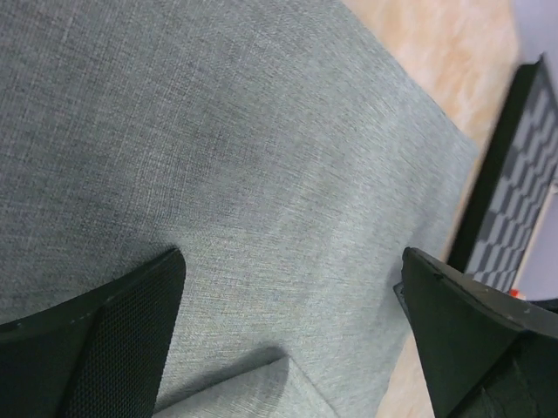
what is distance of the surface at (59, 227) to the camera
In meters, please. 0.120
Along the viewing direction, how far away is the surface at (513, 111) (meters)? 0.369
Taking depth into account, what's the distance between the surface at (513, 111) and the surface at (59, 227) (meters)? 0.408
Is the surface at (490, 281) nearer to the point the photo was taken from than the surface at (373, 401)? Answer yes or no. No.
